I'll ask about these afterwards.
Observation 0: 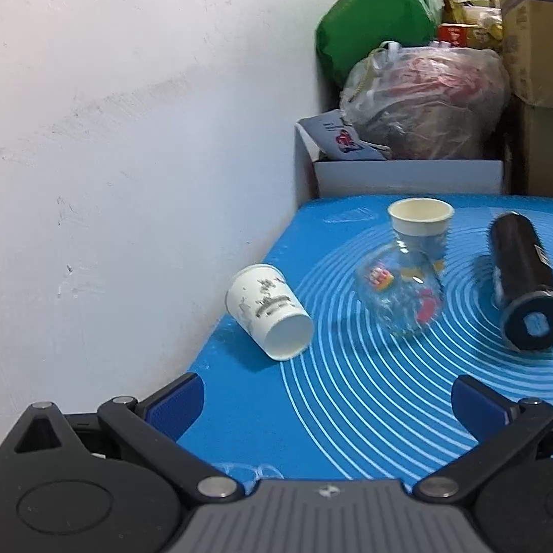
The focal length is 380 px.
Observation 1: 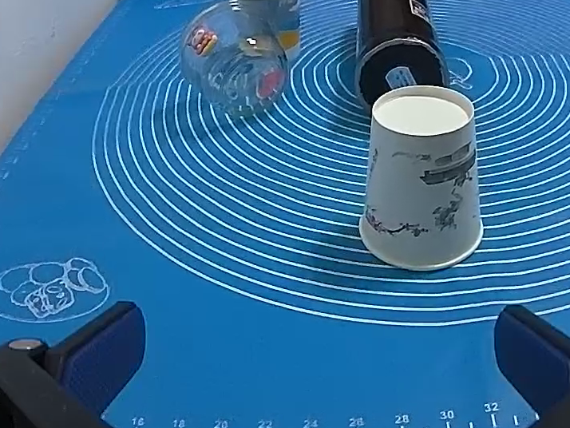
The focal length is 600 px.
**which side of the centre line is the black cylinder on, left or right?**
right

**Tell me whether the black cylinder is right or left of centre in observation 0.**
right

